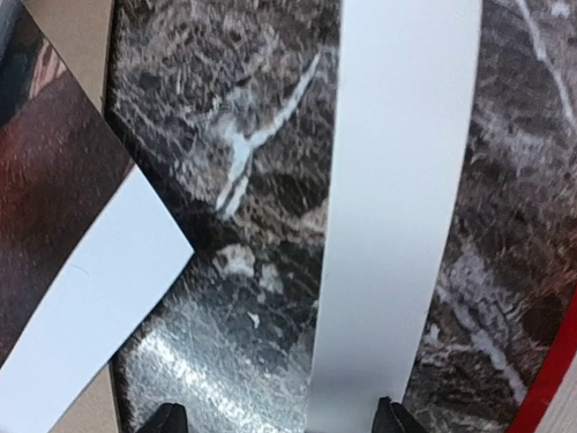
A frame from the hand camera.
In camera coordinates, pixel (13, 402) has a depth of 17 centimetres.
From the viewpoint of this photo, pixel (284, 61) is 15 centimetres away.
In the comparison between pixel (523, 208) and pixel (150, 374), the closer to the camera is pixel (523, 208).
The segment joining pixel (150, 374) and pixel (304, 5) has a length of 17 centimetres.
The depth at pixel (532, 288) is 11 centimetres.
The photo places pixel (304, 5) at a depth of 15 centimetres.
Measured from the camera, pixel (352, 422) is 11 centimetres away.
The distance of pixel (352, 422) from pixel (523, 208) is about 9 centimetres.
